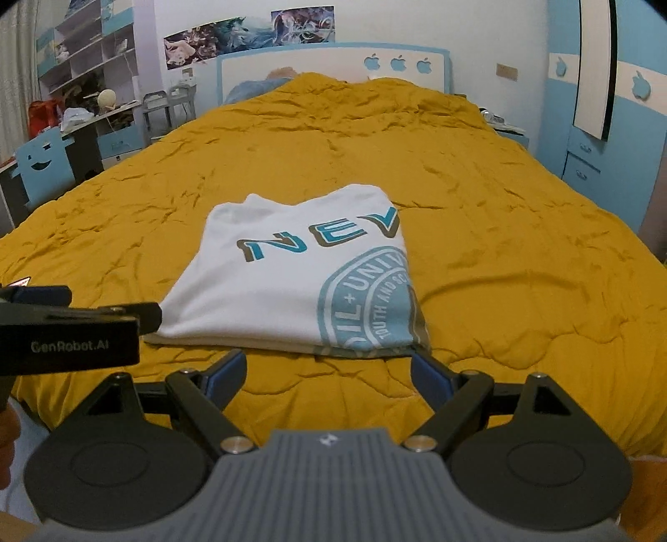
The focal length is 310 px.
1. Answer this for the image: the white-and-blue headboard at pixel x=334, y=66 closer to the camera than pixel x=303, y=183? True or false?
false
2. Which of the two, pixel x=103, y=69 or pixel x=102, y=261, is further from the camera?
pixel x=103, y=69
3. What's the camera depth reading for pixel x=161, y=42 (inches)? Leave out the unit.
65.1
